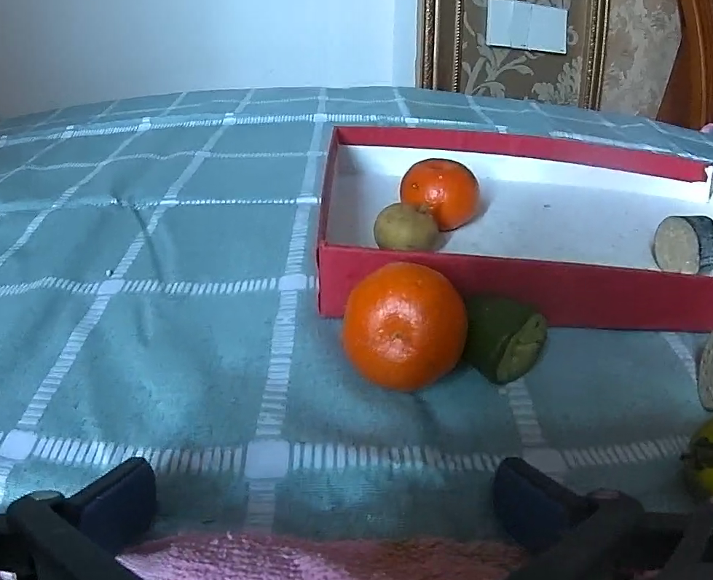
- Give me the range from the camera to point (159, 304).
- Looks like 23.3 centimetres.
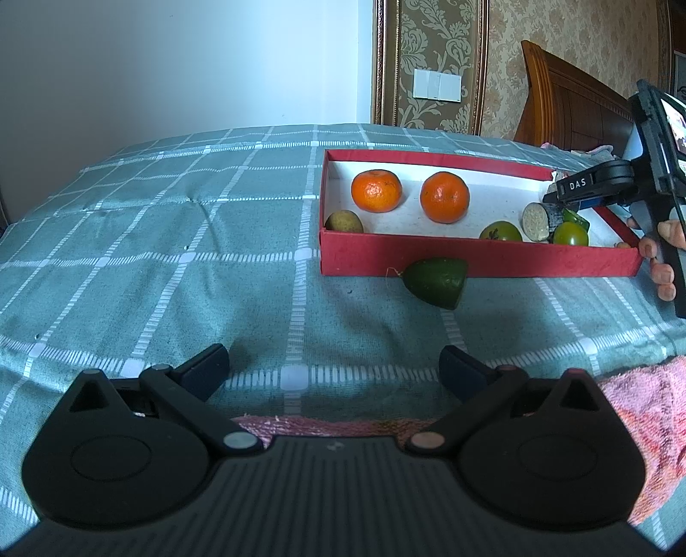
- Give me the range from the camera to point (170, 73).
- Looks like 65.0 centimetres.
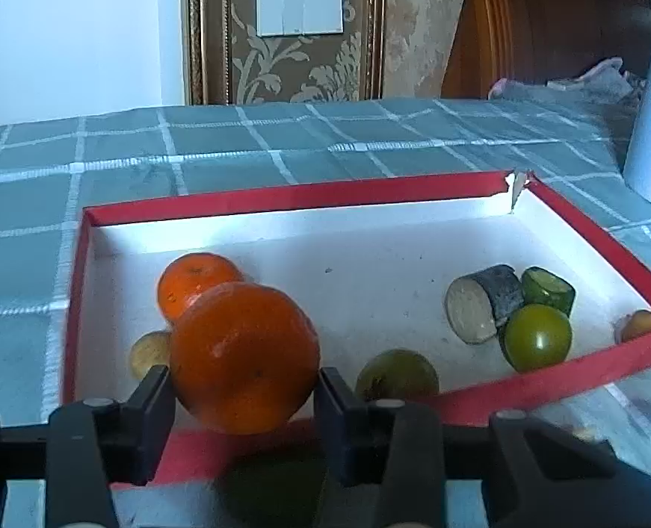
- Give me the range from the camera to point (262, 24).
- Looks like 84.1 centimetres.
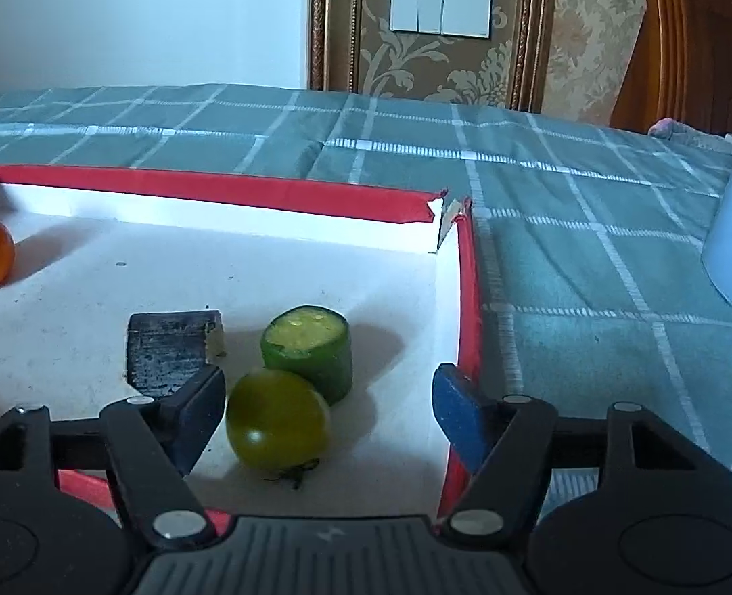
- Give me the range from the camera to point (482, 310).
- Looks like 24.8 centimetres.
